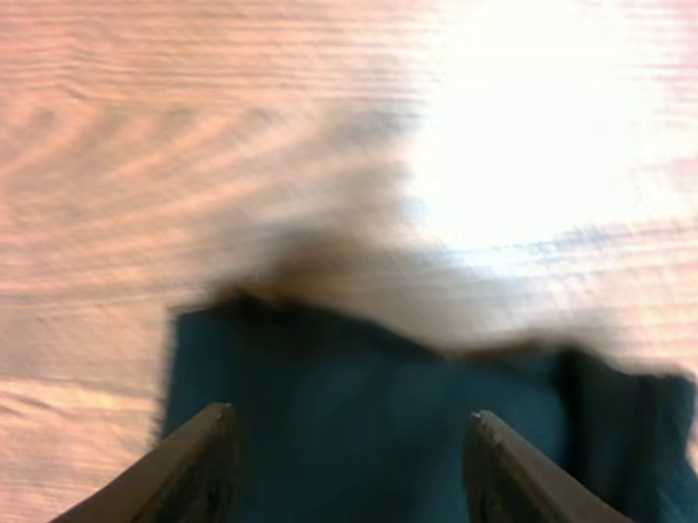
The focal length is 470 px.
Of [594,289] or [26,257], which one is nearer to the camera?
[594,289]

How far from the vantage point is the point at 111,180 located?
0.201 meters

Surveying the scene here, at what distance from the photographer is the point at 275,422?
7.87 inches

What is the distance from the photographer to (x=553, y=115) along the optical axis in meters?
0.182

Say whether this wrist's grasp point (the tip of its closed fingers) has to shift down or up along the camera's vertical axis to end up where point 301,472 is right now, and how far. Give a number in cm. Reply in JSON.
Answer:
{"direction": "down", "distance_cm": 5.6}

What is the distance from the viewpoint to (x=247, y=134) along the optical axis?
0.634 ft

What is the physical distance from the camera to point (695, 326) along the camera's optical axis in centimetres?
18.5

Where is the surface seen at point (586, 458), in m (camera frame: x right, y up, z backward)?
(0.095, -0.079, -0.187)

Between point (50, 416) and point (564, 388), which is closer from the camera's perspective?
point (564, 388)

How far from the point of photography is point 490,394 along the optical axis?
191mm

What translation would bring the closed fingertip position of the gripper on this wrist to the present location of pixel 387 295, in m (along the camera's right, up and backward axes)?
(0.016, 0.020, -0.100)

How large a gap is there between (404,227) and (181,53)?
0.116 m

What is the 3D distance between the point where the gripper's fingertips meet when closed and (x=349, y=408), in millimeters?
106

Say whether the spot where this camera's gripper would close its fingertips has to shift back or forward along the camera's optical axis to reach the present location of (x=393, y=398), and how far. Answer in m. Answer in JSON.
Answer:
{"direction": "forward", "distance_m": 0.100}

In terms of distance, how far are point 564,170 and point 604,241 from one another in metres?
0.032

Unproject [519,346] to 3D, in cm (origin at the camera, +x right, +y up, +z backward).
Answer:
(7.0, -3.5, -19.2)

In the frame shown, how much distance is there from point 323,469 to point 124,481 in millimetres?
150

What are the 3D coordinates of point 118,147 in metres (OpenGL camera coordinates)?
(-0.097, 0.048, -0.199)

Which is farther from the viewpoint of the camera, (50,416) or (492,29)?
(50,416)

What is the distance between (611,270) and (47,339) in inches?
9.55

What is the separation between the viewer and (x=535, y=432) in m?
0.190

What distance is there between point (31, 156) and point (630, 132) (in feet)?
0.808

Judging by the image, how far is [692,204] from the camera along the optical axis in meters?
0.180

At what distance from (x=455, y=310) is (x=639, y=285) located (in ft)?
0.239

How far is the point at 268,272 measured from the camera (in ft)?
0.651
